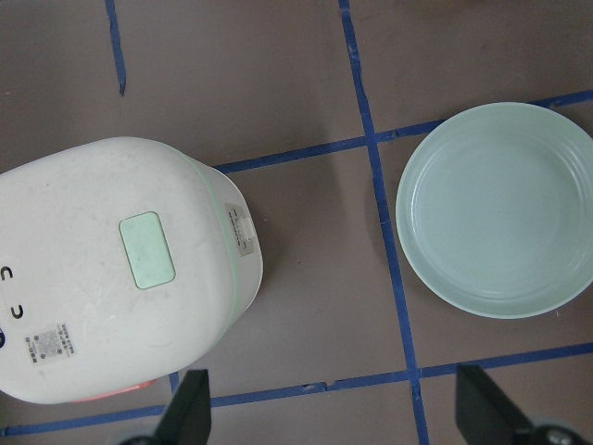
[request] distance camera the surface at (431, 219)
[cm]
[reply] 41.9 centimeters
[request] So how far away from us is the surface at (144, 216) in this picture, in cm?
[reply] 26.3 centimeters
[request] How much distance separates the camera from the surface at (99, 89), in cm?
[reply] 46.1 centimeters
